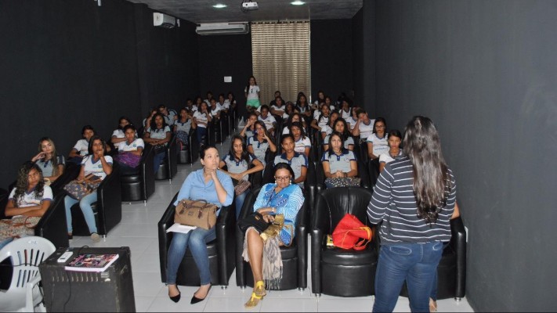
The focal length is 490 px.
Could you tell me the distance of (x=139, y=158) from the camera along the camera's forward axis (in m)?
7.23

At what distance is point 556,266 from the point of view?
2.58 meters

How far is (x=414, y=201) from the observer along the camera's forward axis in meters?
2.68

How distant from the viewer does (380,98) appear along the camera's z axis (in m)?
9.02

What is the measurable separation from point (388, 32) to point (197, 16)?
6465mm

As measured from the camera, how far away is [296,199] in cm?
442

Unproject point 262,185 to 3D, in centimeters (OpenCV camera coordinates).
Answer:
(-19, 33, 560)

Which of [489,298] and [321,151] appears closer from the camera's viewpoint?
[489,298]

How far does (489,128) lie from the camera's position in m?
3.47

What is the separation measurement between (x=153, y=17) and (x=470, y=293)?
9.33 meters

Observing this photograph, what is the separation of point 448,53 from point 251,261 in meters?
2.56

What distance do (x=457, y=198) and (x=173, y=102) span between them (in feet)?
31.1

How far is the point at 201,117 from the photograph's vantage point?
10.6 metres

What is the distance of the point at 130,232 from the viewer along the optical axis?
19.6 ft

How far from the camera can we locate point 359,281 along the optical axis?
409cm

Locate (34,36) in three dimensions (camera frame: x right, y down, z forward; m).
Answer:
(-3.39, -1.67, 6.79)

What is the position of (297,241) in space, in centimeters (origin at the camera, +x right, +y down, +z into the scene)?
(16, 73, 420)

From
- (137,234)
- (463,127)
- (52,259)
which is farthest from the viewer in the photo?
(137,234)

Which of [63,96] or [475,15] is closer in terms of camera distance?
[475,15]

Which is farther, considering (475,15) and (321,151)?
(321,151)

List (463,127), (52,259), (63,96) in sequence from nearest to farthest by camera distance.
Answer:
(52,259) < (463,127) < (63,96)

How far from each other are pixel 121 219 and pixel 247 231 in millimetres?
2843

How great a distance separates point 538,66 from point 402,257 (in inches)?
51.5
